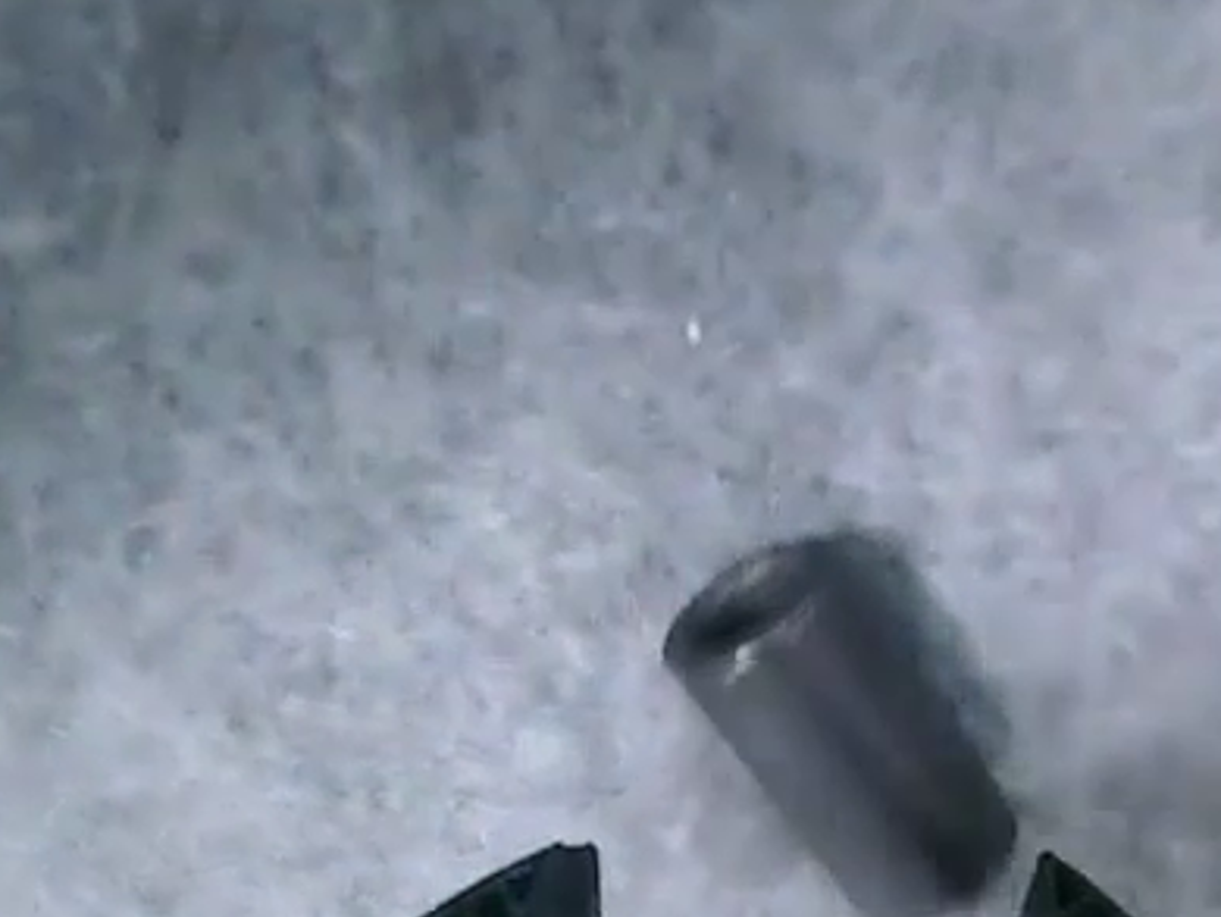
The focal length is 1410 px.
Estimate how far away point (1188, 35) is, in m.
0.104
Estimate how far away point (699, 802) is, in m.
0.148
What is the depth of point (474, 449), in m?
0.129
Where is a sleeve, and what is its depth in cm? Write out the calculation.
Pixel: (843, 724)
Edges: (745, 556), (994, 882)
Apparent span = √((994 − 745)² + (882 − 556)²) = 410 px
Physical span ≈ 3.8 cm
Depth = focal length × physical span ÷ apparent span = 1410 × 3.8 ÷ 410 = 13.1 cm
